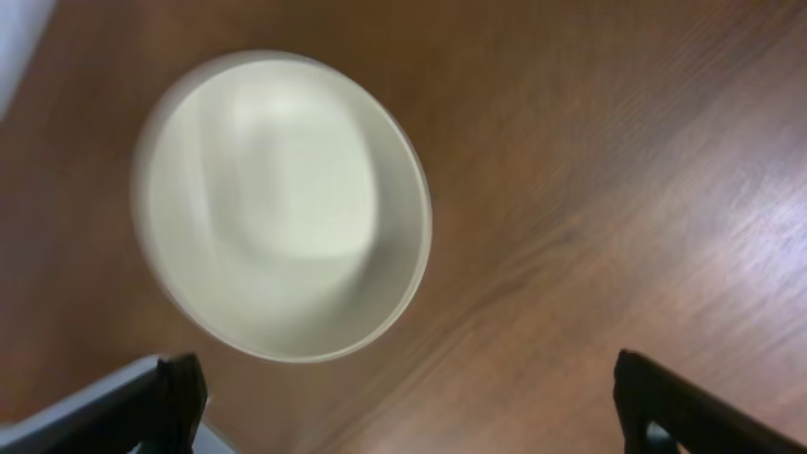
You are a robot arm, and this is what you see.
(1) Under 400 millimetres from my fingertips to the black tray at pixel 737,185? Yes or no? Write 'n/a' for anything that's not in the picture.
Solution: n/a
